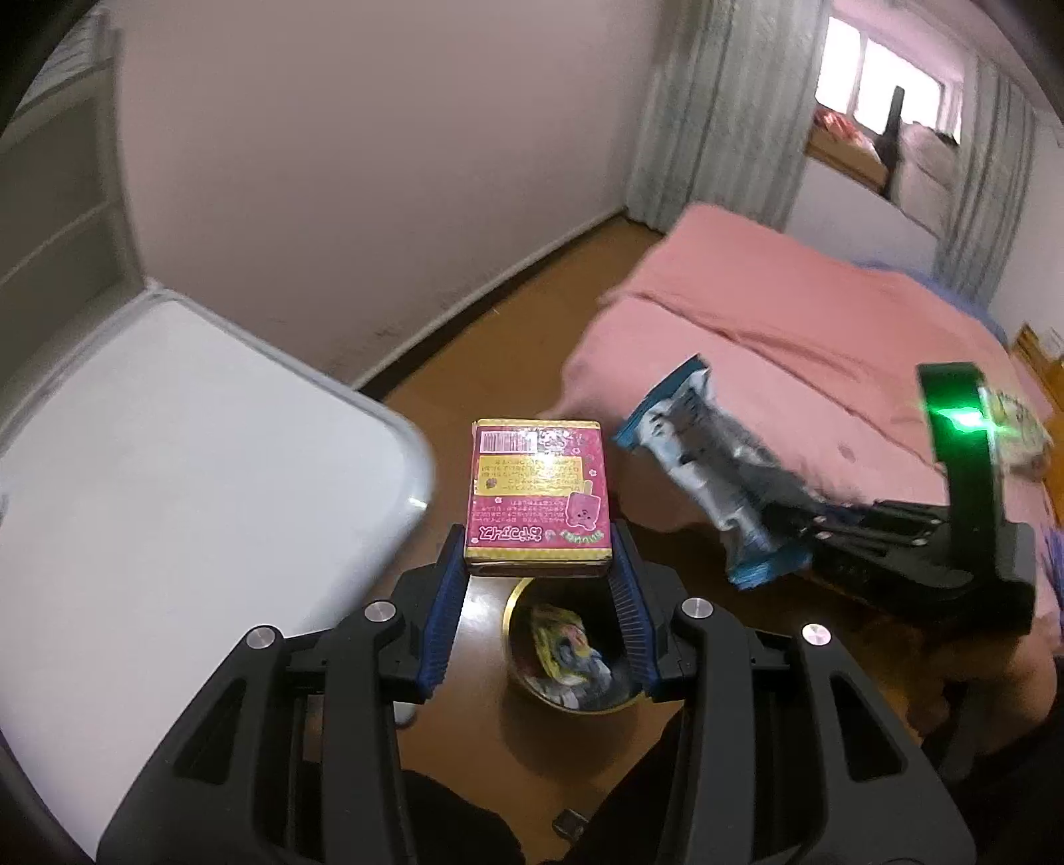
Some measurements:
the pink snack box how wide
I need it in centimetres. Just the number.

4.2

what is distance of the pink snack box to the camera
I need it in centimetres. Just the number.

12.3

